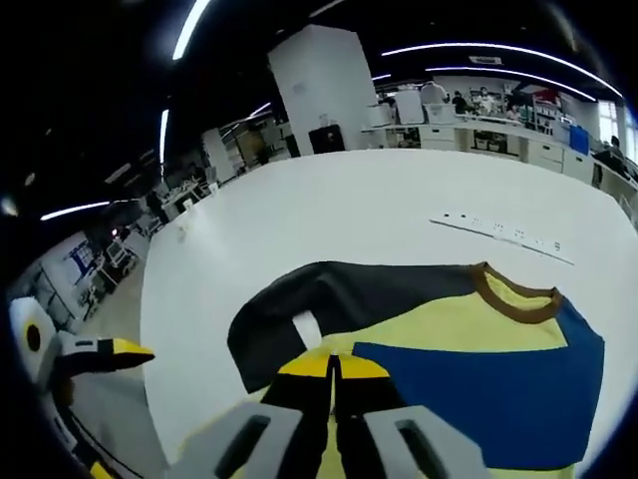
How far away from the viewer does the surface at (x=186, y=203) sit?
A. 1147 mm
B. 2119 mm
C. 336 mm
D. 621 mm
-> A.
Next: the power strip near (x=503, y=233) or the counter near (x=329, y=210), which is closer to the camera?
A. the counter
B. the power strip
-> B.
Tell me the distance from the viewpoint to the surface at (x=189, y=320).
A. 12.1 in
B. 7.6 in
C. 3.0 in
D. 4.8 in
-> A.
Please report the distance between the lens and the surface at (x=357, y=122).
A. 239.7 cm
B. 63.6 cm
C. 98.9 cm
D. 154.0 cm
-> A.
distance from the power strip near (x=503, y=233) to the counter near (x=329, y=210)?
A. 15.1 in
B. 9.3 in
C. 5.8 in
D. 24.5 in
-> A.
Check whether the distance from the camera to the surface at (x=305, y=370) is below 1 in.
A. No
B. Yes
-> A.
